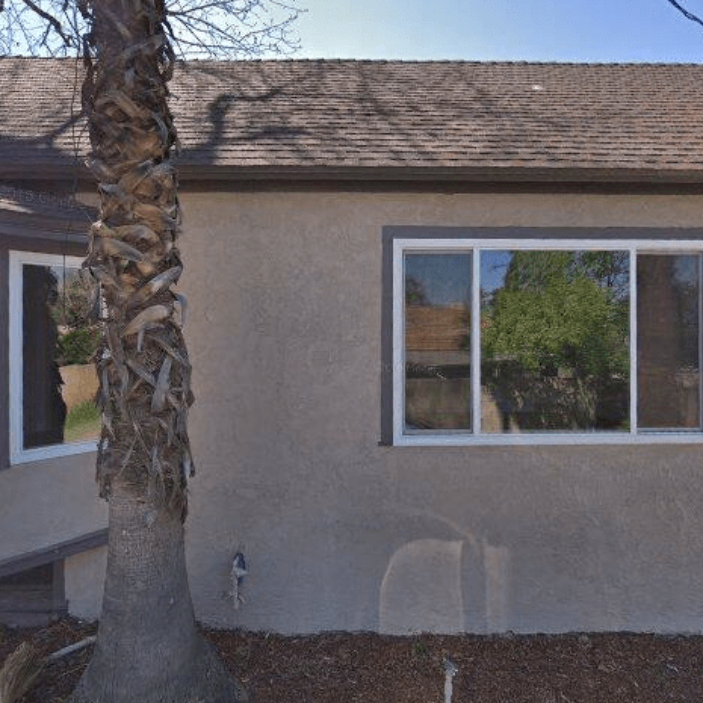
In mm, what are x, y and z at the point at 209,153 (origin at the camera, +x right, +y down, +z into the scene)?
(-1049, -1466, 4578)

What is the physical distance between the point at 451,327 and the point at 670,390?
178cm

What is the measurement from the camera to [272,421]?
15.3 ft

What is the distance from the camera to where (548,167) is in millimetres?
4471

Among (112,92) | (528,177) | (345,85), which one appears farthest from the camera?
(345,85)

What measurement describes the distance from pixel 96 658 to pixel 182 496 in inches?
39.0

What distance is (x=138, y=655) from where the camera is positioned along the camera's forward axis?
3.36 meters

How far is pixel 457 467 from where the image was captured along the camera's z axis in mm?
4664

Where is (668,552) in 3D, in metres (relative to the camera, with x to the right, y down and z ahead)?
(2.41, 1.52, 4.72)

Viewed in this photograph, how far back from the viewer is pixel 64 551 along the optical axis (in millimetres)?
4419

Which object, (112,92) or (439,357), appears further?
(439,357)

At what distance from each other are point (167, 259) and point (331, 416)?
1856 millimetres

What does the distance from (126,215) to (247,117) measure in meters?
2.41

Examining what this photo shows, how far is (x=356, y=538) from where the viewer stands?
15.3ft

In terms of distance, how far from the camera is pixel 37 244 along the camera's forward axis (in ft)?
13.9

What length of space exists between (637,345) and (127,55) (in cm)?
398

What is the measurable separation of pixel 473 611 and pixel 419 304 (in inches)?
92.2

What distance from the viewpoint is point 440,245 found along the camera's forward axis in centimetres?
466

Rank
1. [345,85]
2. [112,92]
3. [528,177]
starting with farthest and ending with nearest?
[345,85]
[528,177]
[112,92]

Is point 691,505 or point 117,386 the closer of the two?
point 117,386

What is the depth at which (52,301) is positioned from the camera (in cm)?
443

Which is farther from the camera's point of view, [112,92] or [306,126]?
[306,126]

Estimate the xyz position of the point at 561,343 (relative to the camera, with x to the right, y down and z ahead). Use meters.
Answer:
(1.63, -0.06, 4.79)
